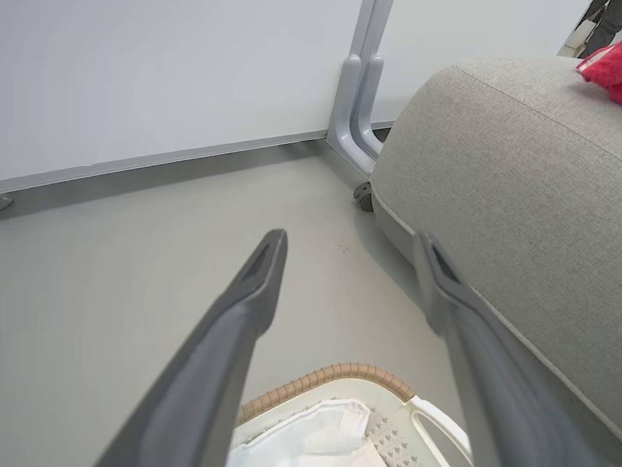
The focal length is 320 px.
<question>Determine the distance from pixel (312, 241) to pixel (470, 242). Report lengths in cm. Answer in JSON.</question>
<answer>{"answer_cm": 26.4}</answer>
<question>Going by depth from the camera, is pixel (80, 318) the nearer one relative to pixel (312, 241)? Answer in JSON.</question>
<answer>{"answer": true}</answer>
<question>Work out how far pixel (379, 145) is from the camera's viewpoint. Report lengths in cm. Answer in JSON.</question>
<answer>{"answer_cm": 69.3}</answer>
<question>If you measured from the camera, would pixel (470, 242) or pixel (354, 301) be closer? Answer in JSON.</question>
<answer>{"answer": "pixel (470, 242)"}</answer>
